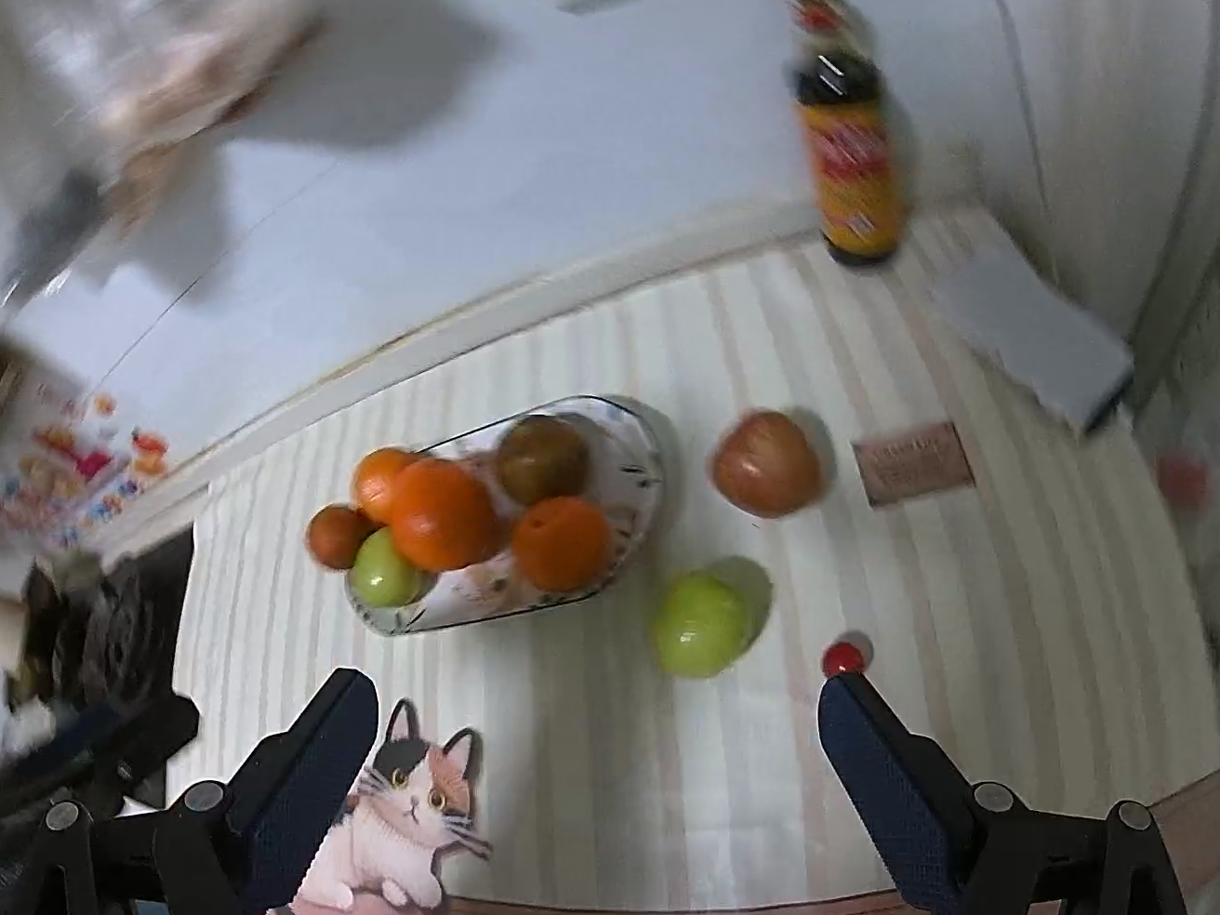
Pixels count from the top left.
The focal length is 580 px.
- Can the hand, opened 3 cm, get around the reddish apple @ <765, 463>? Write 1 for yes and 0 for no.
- 0
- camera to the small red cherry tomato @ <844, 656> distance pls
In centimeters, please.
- 29.0 cm
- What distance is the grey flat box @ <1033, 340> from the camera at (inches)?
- 11.7 in
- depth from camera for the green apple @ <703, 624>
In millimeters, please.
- 299 mm
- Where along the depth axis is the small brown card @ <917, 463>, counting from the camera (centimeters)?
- 32.4 cm
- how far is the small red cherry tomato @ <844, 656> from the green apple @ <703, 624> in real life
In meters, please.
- 0.083 m
